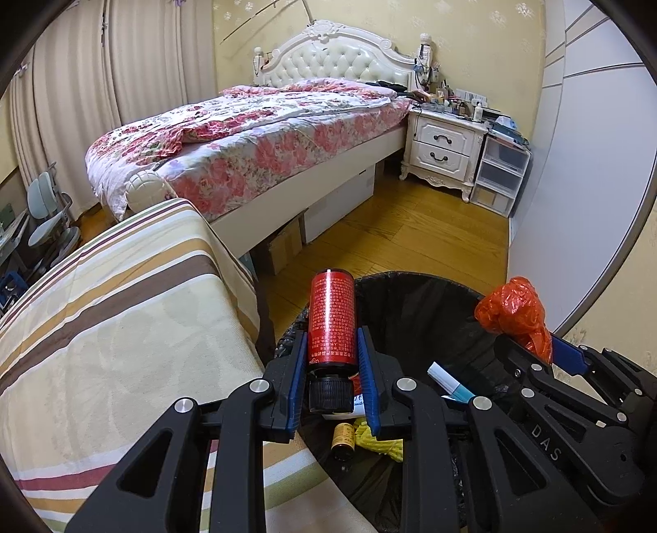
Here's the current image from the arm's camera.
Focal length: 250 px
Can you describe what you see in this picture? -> A gripper holds a red bottle with a black cap over a black-lined bin in a bedroom, with a floral-covered bed, a white nightstand and a striped fabric surface nearby.
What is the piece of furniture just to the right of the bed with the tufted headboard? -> It is a white nightstand with drawers.
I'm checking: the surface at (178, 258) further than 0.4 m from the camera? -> No
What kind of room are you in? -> I am in a bedroom with a wooden floor.
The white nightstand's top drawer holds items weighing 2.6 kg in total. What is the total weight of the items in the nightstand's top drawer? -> The items in the top drawer weigh 2.6 kg in total.
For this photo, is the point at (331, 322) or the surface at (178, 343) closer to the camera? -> The point at (331, 322)
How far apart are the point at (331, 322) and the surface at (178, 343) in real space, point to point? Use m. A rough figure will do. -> 0.12 m
